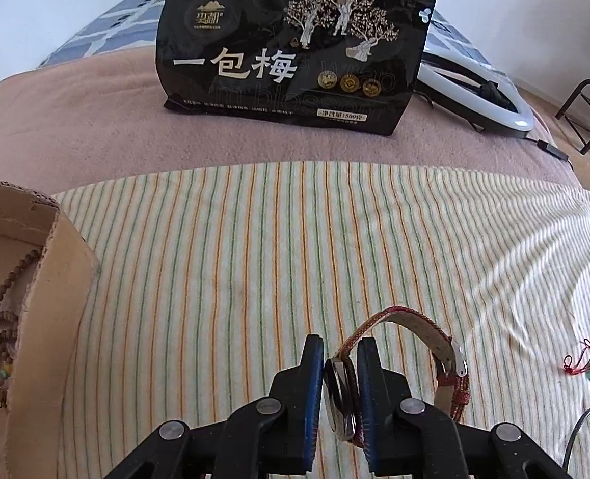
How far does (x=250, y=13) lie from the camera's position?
21.5 cm

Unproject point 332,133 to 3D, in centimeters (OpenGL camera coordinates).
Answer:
(3.4, 10.1, -28.5)

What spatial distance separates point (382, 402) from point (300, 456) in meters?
0.028

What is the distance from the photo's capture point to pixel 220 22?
0.219 meters

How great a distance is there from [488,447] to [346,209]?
0.192m

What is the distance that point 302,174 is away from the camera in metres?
0.242

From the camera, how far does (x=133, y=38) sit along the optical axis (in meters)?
0.407

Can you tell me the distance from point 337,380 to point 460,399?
0.049m

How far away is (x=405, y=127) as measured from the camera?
0.309 m

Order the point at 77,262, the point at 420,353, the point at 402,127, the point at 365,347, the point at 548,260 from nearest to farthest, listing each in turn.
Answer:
the point at 365,347 < the point at 77,262 < the point at 420,353 < the point at 548,260 < the point at 402,127

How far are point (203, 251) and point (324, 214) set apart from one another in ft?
0.292

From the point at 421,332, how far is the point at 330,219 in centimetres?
12.4

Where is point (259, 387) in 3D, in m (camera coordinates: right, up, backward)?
(-0.022, -0.081, -0.159)

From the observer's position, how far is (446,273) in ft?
0.688

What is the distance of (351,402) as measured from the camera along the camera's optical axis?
97mm

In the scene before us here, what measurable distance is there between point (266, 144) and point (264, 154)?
12 millimetres

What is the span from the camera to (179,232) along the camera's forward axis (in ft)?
0.676

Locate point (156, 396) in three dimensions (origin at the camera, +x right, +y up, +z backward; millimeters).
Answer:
(-81, -85, -148)

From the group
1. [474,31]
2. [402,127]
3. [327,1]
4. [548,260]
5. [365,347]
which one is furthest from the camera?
[474,31]

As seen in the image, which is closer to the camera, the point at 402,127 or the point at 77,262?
the point at 77,262

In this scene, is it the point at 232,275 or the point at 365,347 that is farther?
the point at 232,275

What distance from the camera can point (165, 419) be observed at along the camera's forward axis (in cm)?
14.2
